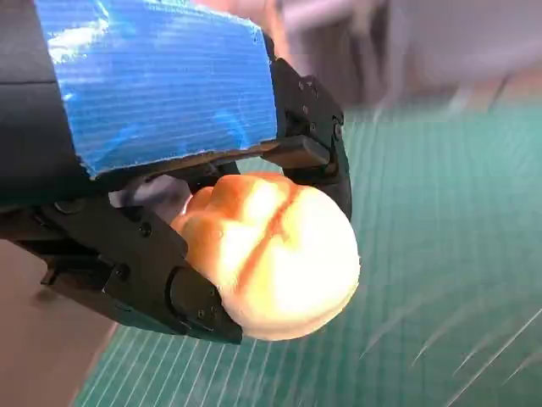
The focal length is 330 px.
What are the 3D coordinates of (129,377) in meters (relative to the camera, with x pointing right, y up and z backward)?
(-0.089, -0.108, -0.207)

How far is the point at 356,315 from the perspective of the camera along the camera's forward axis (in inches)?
7.62

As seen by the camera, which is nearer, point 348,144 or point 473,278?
point 473,278

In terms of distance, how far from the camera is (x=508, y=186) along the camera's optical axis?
22.8cm

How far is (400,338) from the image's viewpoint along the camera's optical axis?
177 mm

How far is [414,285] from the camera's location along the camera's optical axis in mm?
197

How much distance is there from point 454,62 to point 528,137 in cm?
56.6

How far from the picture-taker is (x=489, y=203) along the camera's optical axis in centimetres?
22.3

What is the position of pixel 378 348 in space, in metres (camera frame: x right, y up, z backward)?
(0.058, -0.077, -0.177)

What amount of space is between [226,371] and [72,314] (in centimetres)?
15.0

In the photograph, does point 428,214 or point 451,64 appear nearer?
point 428,214

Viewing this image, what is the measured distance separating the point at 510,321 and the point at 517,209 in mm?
83

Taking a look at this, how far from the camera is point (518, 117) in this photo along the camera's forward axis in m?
0.275

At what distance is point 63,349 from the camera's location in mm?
239

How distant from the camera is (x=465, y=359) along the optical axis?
16.2 centimetres

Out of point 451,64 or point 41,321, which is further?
point 451,64

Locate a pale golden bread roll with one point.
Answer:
[275, 255]

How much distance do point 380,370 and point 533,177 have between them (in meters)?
0.173
